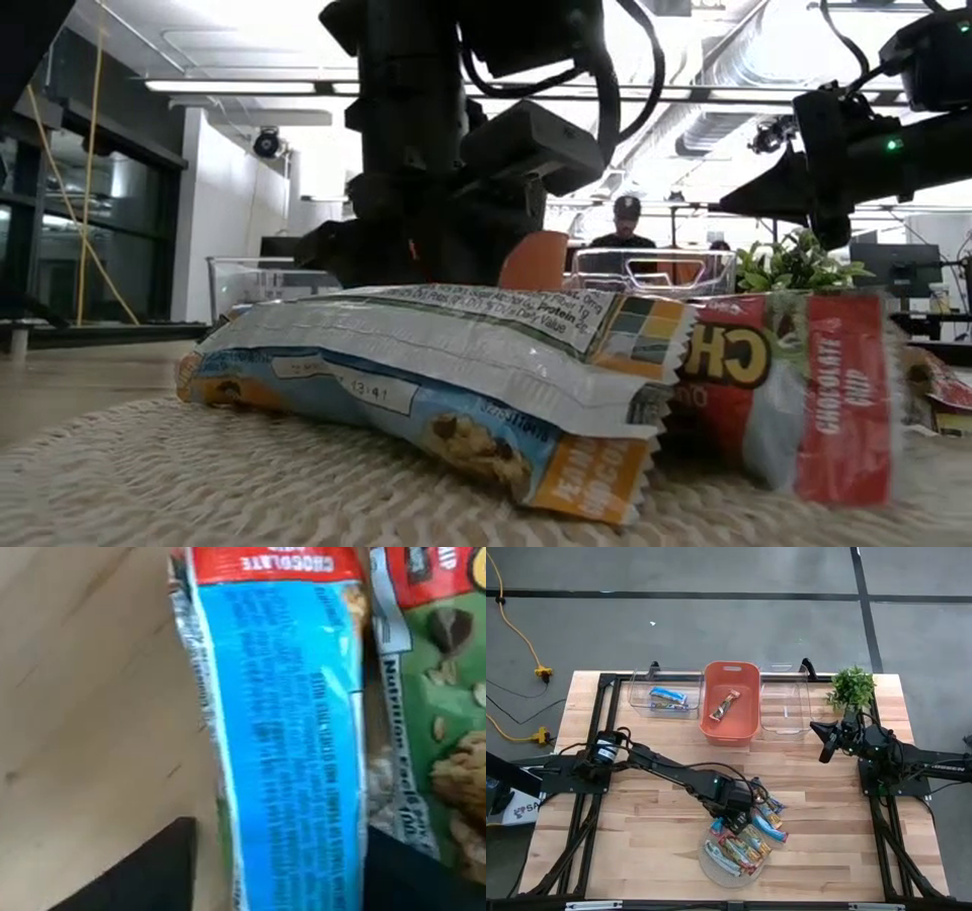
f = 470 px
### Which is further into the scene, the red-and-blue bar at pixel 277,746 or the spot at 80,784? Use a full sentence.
Checking the red-and-blue bar at pixel 277,746 against the spot at 80,784, the farther from the camera turns out to be the spot at 80,784.

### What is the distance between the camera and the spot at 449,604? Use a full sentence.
In this image, the depth of the spot at 449,604 is roughly 73 millimetres.

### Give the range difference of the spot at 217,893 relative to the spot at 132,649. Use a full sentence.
Subtracting the depth of the spot at 132,649 from that of the spot at 217,893 gives 20 millimetres.

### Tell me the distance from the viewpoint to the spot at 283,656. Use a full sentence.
The estimated depth of the spot at 283,656 from the camera is 68 millimetres.

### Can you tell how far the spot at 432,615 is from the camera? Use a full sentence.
In this image, the depth of the spot at 432,615 is roughly 74 millimetres.

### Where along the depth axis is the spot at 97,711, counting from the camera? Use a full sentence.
From the lens, the spot at 97,711 is about 93 millimetres away.

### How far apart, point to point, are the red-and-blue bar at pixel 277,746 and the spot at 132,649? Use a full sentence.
A string stretched from the red-and-blue bar at pixel 277,746 to the spot at 132,649 would measure 39 millimetres.

